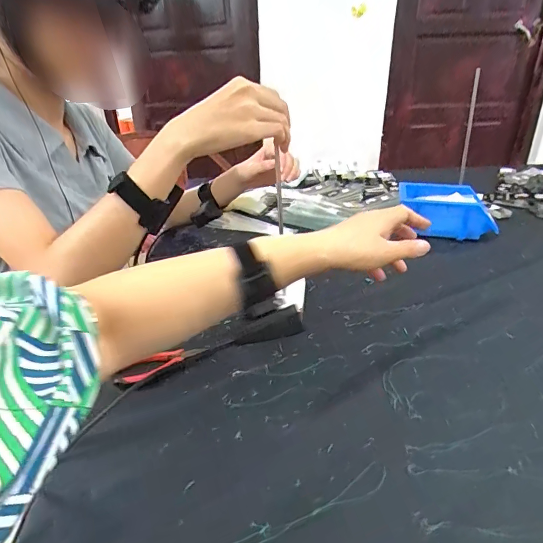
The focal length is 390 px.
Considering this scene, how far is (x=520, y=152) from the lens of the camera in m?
2.349

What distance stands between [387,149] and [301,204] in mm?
1647

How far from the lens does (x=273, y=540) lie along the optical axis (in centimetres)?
31.2

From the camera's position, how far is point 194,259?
1.159 ft

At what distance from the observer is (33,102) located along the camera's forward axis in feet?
2.067

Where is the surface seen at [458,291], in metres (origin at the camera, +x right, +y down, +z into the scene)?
(0.298, 0.031, 0.628)

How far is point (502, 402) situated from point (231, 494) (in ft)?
1.003

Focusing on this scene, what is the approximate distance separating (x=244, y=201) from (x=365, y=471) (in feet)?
2.185

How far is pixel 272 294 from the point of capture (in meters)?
0.374

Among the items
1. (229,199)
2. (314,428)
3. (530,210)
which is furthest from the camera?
(530,210)

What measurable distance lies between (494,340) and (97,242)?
1.670 feet

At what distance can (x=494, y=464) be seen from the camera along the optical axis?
36.8cm

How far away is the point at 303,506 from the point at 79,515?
190mm

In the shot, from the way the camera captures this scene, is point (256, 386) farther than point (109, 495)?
Yes

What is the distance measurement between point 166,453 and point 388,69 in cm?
213.9

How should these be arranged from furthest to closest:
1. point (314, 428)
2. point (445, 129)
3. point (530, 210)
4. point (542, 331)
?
point (445, 129), point (530, 210), point (542, 331), point (314, 428)

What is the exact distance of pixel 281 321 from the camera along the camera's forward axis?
0.379 metres

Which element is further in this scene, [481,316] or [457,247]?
[457,247]

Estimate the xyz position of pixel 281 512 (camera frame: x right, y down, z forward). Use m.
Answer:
(0.008, 0.202, 0.331)

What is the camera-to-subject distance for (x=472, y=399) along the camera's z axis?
43.8 cm

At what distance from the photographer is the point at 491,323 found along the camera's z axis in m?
0.552

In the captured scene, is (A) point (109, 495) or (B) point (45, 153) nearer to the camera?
(A) point (109, 495)

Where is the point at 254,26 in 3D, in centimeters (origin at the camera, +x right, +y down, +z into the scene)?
(-7.4, -105.5, 169.6)
